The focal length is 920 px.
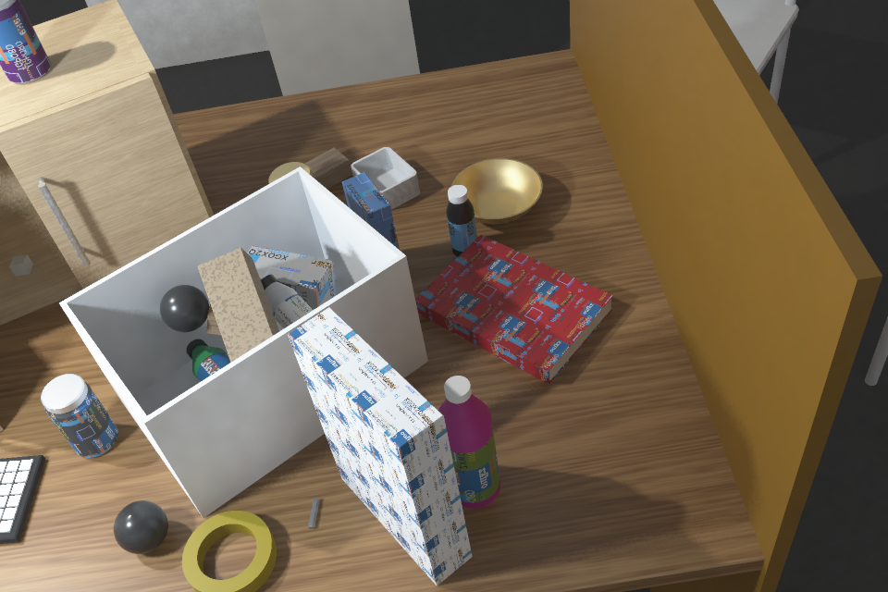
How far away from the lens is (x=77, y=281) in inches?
60.09

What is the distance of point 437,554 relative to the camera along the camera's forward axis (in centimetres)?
106.3

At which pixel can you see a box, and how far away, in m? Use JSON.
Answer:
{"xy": [385, 442], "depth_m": 0.918}

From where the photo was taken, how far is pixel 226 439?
3.793 feet

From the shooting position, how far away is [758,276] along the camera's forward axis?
945mm

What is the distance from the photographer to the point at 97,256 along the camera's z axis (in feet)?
4.882

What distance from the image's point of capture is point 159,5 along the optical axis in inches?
133.97

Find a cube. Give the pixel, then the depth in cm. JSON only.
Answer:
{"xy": [21, 265], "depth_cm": 153.5}

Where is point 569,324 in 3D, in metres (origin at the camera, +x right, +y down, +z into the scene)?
(0.181, 0.041, 1.323)

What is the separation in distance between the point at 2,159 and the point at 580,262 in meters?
1.011

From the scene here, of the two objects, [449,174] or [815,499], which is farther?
[815,499]

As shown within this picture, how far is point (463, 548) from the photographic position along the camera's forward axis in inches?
43.33

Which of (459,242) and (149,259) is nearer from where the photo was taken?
(149,259)

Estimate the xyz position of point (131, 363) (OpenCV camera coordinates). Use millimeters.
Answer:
(-452, 97, 1326)

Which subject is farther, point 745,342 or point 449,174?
point 449,174

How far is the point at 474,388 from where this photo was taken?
130.4 centimetres

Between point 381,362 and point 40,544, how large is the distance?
0.592 m

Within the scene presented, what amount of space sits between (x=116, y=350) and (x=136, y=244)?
271 millimetres

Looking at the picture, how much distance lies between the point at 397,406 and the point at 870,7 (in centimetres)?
309.2
